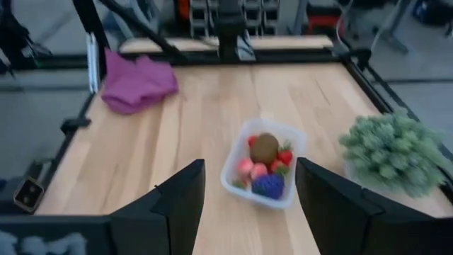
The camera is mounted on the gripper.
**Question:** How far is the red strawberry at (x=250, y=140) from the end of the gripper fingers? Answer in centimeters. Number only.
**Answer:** 35.8

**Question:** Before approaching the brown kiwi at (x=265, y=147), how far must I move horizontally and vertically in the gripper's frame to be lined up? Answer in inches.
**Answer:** 2.3 right; 5.0 down

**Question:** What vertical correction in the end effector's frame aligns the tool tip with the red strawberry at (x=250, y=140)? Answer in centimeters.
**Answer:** 13.0 down

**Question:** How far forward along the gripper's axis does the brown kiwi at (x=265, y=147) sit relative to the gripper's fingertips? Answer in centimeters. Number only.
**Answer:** 29.3

